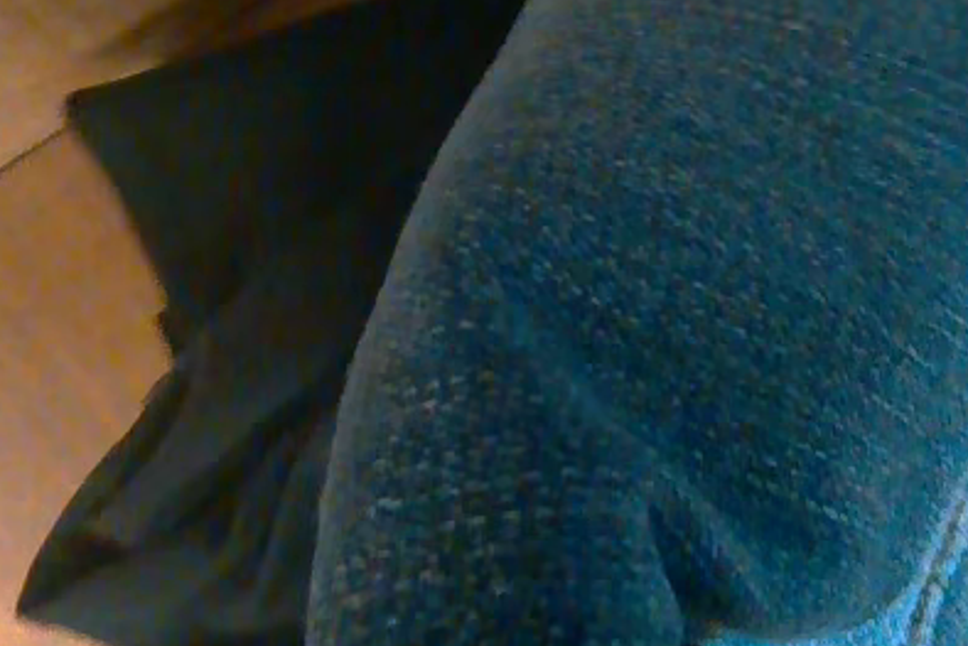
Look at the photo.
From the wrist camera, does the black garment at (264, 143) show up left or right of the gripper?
left

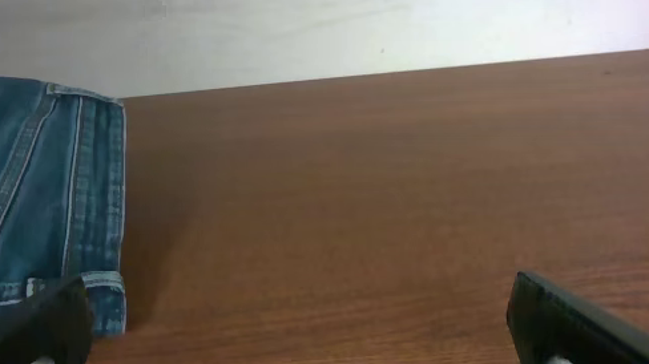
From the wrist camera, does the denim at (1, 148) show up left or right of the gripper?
left

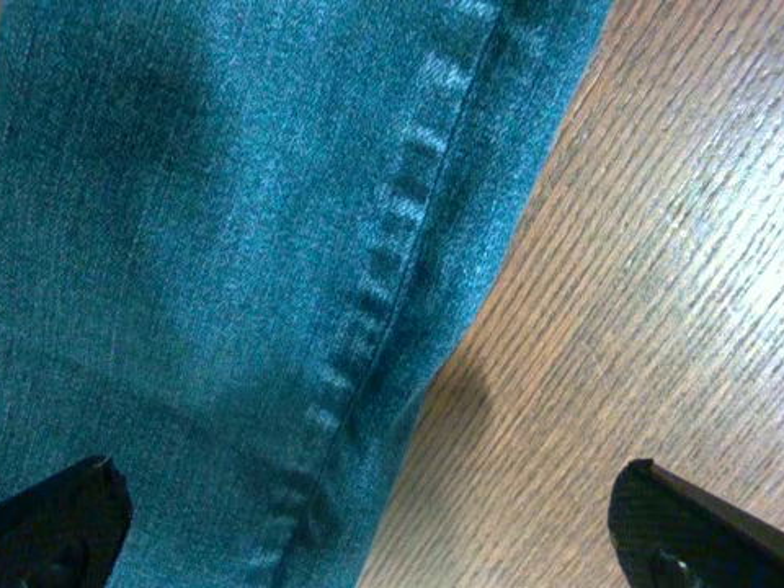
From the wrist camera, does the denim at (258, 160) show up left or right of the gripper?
left

